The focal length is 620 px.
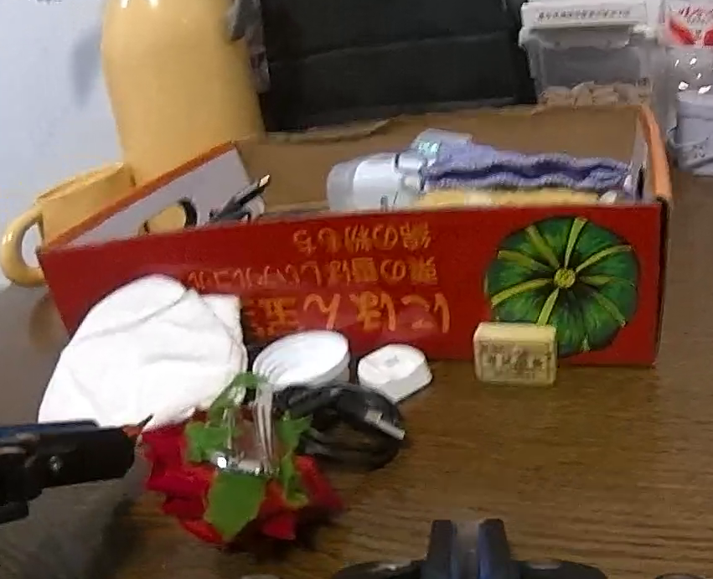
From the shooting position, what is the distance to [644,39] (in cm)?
43.9

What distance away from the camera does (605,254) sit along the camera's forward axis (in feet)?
0.700

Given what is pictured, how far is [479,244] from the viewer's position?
0.231 metres

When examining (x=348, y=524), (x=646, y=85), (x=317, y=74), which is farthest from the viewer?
(x=317, y=74)

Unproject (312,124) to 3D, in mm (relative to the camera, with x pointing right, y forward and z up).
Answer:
(-50, 635, 172)

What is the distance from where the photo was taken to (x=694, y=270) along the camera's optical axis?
0.303 meters

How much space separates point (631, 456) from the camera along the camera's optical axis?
188 mm

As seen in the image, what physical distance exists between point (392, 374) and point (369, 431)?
0.114 feet

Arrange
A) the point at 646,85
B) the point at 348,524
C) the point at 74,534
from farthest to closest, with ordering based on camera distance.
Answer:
the point at 646,85 → the point at 74,534 → the point at 348,524

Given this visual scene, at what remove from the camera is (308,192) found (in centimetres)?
51.2

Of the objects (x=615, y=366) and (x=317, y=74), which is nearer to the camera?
(x=615, y=366)

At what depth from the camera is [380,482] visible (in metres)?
0.204

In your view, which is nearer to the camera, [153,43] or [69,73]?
[153,43]

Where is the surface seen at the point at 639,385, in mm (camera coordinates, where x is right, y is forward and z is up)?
(109, 221, -36)

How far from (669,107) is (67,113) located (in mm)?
885

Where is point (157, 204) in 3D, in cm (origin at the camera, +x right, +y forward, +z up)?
(-14.2, 42.8, 6.3)

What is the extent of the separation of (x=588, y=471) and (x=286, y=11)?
56.1 centimetres

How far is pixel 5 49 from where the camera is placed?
0.936 m

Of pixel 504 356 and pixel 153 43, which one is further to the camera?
pixel 153 43

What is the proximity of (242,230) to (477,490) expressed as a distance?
0.147m

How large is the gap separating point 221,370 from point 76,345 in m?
0.087

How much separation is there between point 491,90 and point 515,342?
0.372 metres

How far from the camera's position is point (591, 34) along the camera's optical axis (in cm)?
44.9
